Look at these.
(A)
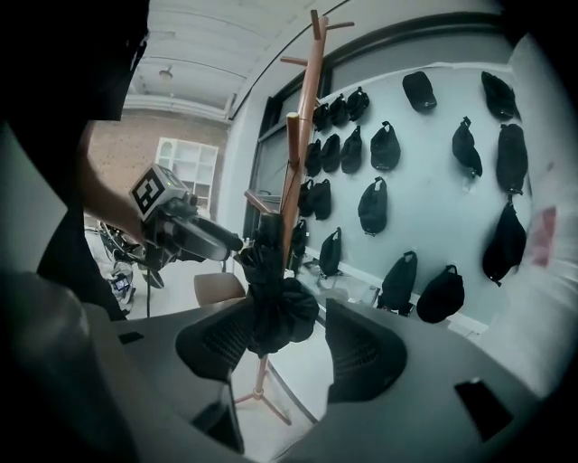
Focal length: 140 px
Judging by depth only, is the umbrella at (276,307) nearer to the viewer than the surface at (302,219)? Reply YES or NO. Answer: YES
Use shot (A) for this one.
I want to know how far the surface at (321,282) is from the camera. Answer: 1.13 m
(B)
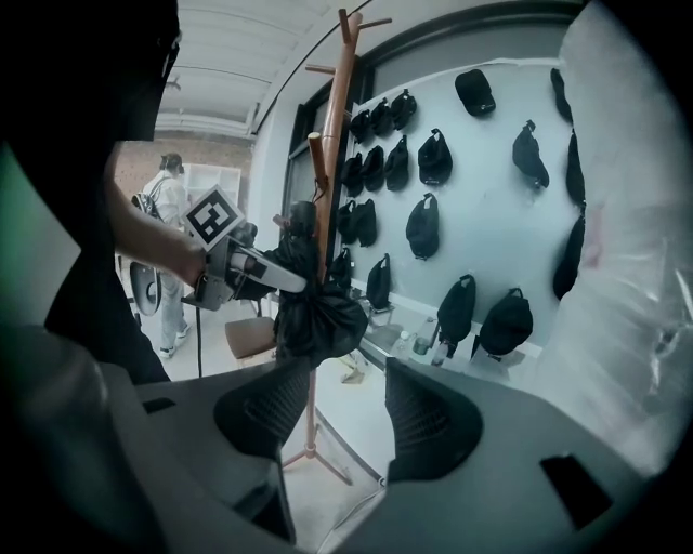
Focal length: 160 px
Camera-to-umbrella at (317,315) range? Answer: 0.24 m
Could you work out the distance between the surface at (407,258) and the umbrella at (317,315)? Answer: 0.63 m
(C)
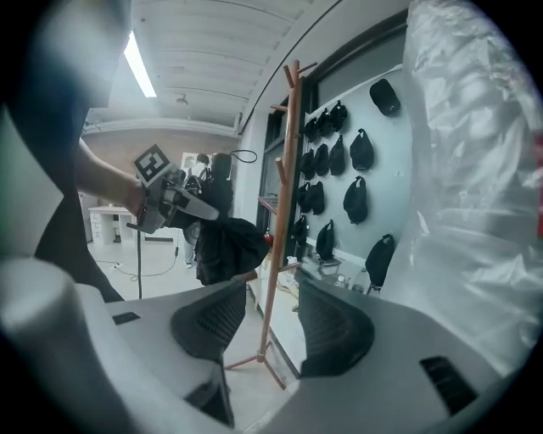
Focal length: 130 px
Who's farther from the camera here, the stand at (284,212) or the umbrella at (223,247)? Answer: The stand
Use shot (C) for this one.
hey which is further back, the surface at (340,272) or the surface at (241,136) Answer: The surface at (241,136)
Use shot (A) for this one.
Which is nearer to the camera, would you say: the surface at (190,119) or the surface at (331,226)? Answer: The surface at (331,226)
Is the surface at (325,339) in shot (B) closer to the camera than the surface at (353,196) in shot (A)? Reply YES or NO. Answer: YES
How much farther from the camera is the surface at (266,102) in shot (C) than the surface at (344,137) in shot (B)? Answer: 0.73 m
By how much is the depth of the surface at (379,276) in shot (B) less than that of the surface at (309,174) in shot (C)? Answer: 0.25 m
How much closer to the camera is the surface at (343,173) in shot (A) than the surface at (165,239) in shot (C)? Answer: 1.60 m
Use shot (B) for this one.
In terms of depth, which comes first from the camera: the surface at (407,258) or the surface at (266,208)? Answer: The surface at (407,258)
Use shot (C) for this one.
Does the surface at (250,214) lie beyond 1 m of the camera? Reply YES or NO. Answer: YES
